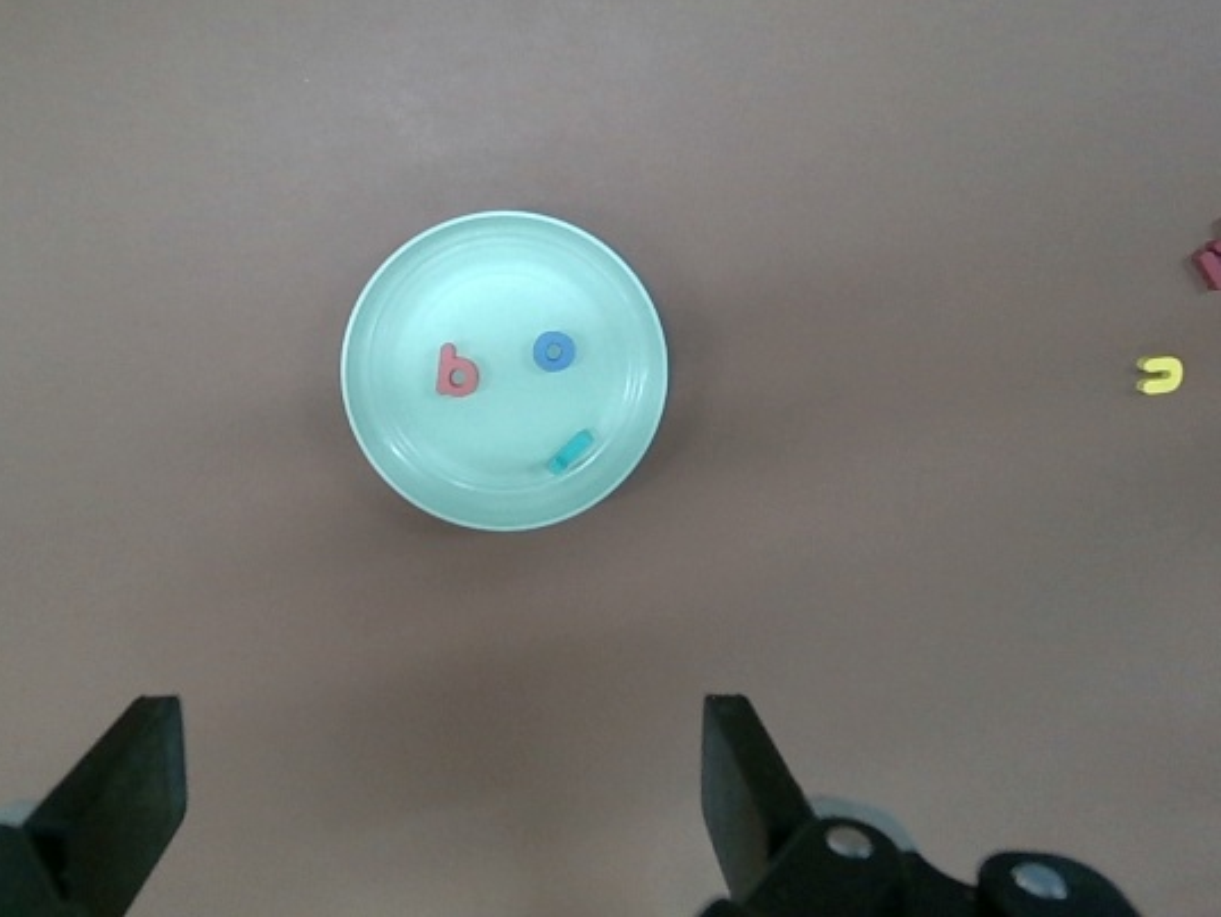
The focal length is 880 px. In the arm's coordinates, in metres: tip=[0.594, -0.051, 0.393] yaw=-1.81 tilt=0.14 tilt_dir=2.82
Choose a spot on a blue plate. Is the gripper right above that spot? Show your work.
Blue plate: pixel (502, 343)
Going straight down, the gripper lands at: (492, 338)
Offset right in the picture ~ 0.007 m
Offset up in the picture ~ -0.003 m
Picture right, in the arm's axes = (cos(yaw), sin(yaw)) = (cos(-1.81), sin(-1.81)) = (-0.237, -0.972)
Picture up, in the arm's axes = (-sin(yaw), cos(yaw)) = (0.972, -0.237)
Move = offset right * picture right + offset up * picture up = 0.007 * (-0.237, -0.972) + (-0.003) * (0.972, -0.237) = (-0.005, -0.006) m
Goal = tip + move = (0.594, -0.051) + (-0.005, -0.006) = (0.589, -0.057) m
Distance to move = sqrt((-0.005)**2 + (-0.006)**2) = 0.008 m
Lined up (within 0.02 m)? 0.008 < 0.02, so yes
